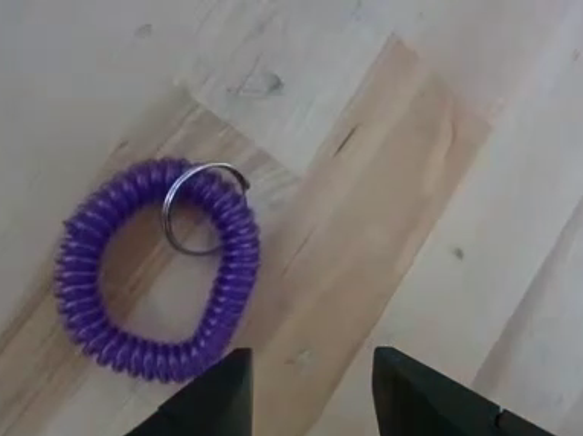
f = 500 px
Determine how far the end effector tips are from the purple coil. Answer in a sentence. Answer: The straight-line distance between the gripper tips and the purple coil is 3.9 cm.
